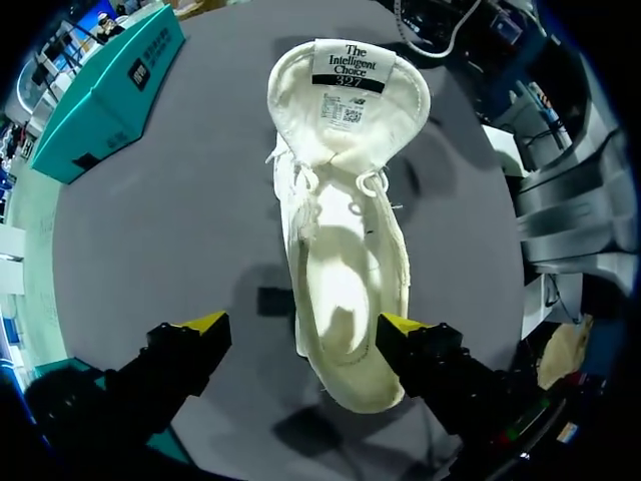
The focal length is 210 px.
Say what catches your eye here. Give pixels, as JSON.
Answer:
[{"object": "shoe", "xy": [341, 252]}]

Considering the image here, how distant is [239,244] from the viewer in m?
0.22

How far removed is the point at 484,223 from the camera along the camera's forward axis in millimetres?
229

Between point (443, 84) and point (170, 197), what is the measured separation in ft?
1.65

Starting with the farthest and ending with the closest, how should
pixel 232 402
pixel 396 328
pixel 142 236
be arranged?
pixel 142 236 > pixel 232 402 > pixel 396 328

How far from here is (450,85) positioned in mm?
271

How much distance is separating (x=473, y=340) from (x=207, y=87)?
21.84 inches

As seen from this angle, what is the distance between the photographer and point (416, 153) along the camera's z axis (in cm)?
24.0

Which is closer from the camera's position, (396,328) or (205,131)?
(396,328)

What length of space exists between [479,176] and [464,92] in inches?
8.53

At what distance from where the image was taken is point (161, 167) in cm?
22.6

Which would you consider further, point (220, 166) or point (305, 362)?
point (220, 166)

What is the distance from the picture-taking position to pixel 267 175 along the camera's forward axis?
0.749ft

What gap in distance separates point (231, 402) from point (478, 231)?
15.31 inches

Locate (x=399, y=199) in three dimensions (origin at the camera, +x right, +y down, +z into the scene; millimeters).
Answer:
(99, -46, 229)

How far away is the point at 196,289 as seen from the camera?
0.21 metres

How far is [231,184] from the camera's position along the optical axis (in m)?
0.23

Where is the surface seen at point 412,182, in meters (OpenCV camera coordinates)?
(0.120, -0.070, 0.233)
